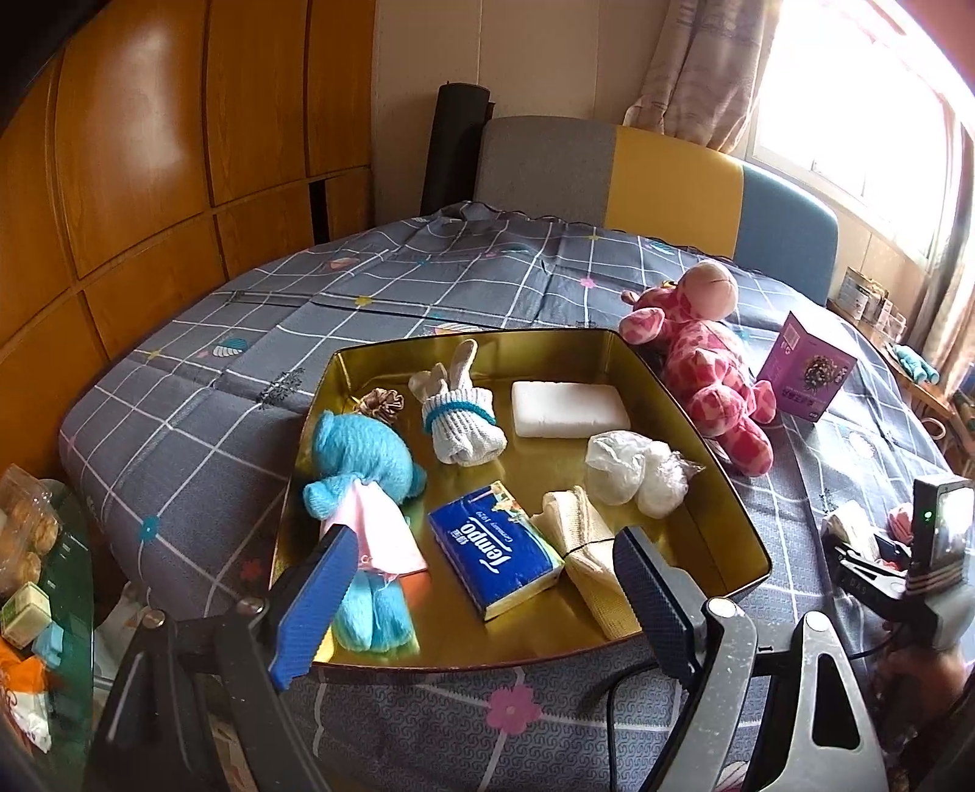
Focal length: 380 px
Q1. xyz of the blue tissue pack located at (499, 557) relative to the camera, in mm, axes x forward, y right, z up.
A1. (200, 8, -74)

